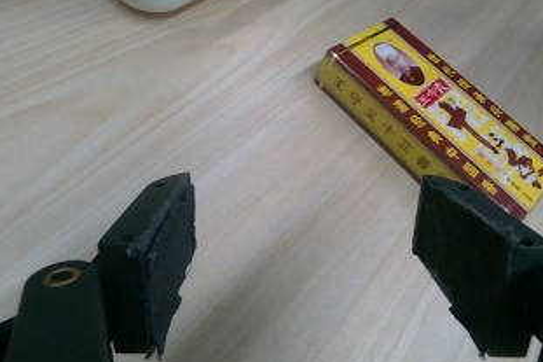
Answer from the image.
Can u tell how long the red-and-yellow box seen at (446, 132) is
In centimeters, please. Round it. 12 cm
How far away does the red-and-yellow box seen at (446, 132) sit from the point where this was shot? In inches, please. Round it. 7 in
